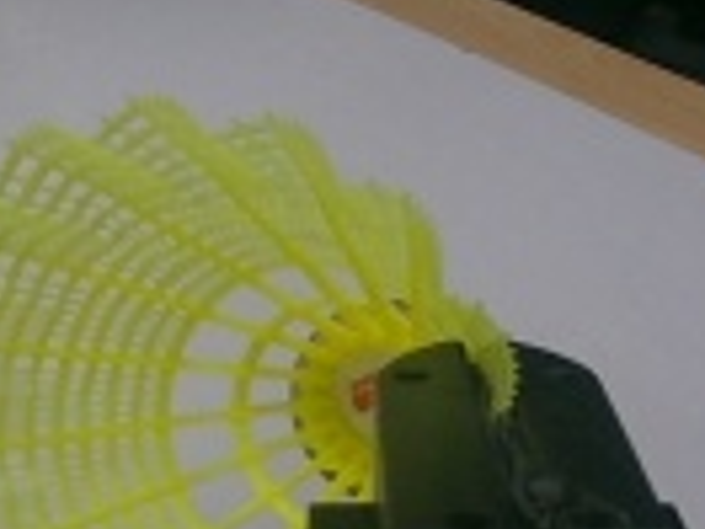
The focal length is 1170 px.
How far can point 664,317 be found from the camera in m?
0.318

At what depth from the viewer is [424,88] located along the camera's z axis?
16.28 inches

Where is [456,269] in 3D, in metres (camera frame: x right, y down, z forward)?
(0.029, 0.002, 0.324)

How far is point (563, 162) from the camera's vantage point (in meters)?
0.383

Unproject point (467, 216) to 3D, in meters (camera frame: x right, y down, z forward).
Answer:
(0.034, -0.014, 0.348)

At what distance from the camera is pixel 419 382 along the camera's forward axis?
11.3 cm

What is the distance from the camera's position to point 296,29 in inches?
17.33

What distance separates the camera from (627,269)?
0.335m

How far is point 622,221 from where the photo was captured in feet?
1.170

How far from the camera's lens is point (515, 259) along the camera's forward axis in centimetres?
33.3

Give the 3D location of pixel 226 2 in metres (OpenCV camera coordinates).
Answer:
(-0.047, -0.099, 0.454)

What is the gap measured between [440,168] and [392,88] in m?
0.053

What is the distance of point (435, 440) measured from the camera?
93 millimetres
